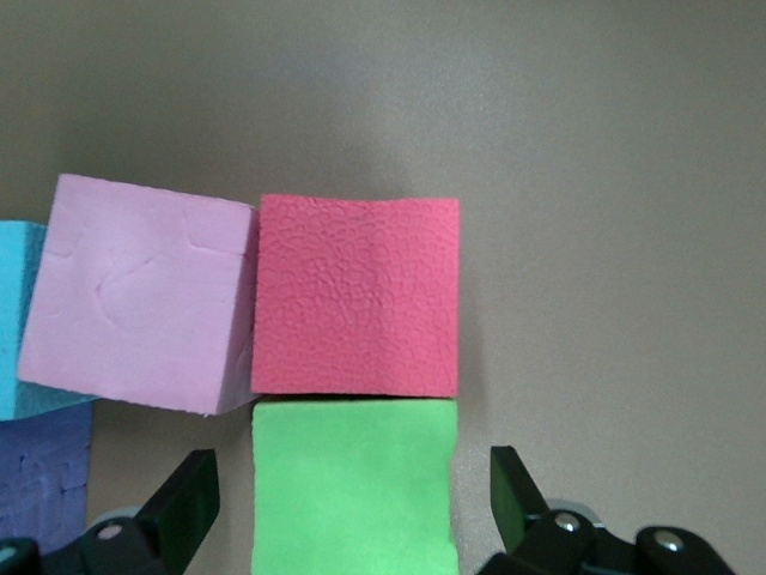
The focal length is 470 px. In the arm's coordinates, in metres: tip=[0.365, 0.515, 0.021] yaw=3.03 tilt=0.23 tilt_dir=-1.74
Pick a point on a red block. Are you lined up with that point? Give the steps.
Red block: at (357, 296)
Spot straight below the gripper: (355, 458)
Error right in the image ≈ 0.002 m
Error up in the image ≈ 0.055 m
Image right, in the arm's axes = (cos(yaw), sin(yaw)) = (cos(3.03), sin(3.03)) = (-0.994, 0.111)
Image up, in the arm's axes = (-sin(yaw), cos(yaw)) = (-0.111, -0.994)
Move = error right × image right + error up × image up = 0.002 × (-0.994, 0.111) + 0.055 × (-0.111, -0.994) = (-0.008, -0.054) m
Target = tip + move = (0.365, 0.515) + (-0.008, -0.054) = (0.357, 0.461) m
Length of the move = √((-0.008)² + (-0.054)²) = 0.055 m
Lined up (within 0.02 m)? 0.055 ≥ 0.02, so no
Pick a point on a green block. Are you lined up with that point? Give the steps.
Green block: at (356, 485)
Spot straight below the gripper: (355, 458)
Error right in the image ≈ 0.002 m
Error up in the image ≈ 0.001 m
Image right, in the arm's axes = (cos(yaw), sin(yaw)) = (cos(3.03), sin(3.03)) = (-0.994, 0.111)
Image up, in the arm's axes = (-sin(yaw), cos(yaw)) = (-0.111, -0.994)
Move = error right × image right + error up × image up = 0.002 × (-0.994, 0.111) + 0.001 × (-0.111, -0.994) = (-0.002, -0.001) m
Target = tip + move = (0.365, 0.515) + (-0.002, -0.001) = (0.363, 0.514) m
Length of the move = √((-0.002)² + (-0.001)²) = 0.002 m
Lined up (within 0.02 m)? 0.002 < 0.02, so yes
